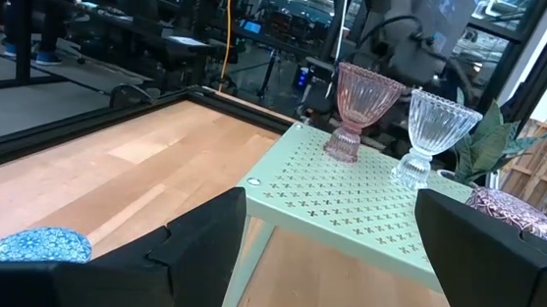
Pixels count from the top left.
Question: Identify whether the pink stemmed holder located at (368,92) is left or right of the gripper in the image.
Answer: I'd say right.

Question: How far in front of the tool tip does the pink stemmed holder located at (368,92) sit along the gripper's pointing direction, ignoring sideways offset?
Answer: 19.6 centimeters in the pointing direction.

